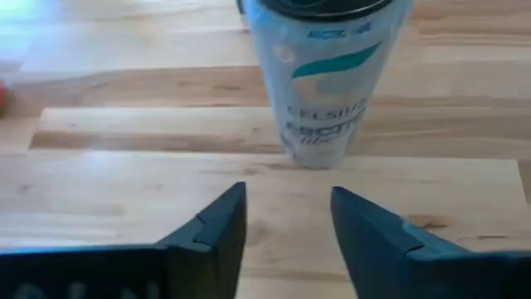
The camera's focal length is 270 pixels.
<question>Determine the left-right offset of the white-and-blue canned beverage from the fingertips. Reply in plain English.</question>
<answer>0.5 centimetres right to line up with the white-and-blue canned beverage.</answer>
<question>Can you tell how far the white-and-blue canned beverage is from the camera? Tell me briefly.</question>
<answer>Roughly 7.6 centimetres from the viewpoint.</answer>
